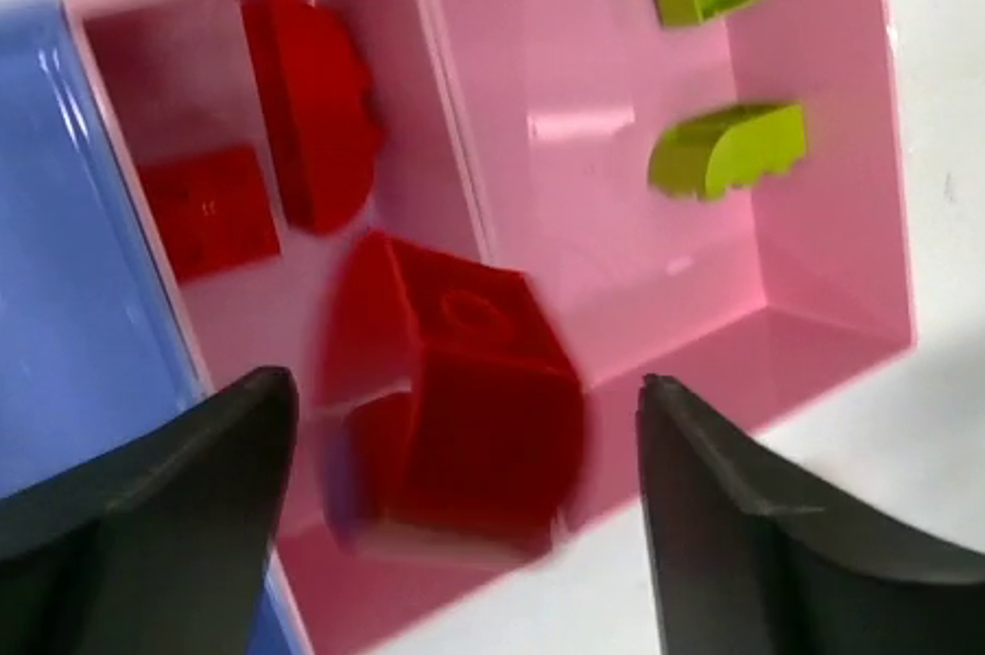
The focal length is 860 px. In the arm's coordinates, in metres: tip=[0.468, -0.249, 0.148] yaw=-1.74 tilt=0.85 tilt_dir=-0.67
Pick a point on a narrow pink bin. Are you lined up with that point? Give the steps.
Narrow pink bin: at (529, 75)
Going straight down, the gripper lands at: (272, 291)
Gap right in the image ≈ 0.086 m
Gap up in the image ≈ 0.067 m
Image right, in the arm's axes = (cos(yaw), sin(yaw)) = (cos(-1.74), sin(-1.74)) = (-0.168, -0.986)
Image up, in the arm's axes = (-sin(yaw), cos(yaw)) = (0.986, -0.168)
Move = gap right × image right + gap up × image up = 0.086 × (-0.168, -0.986) + 0.067 × (0.986, -0.168) = (0.052, -0.096) m
New position = tip + move = (0.468, -0.249) + (0.052, -0.096) = (0.520, -0.345) m
Length of the move = √(0.052² + (-0.096)²) = 0.109 m
Lined up (within 0.02 m)? 0.109 ≥ 0.02, so no
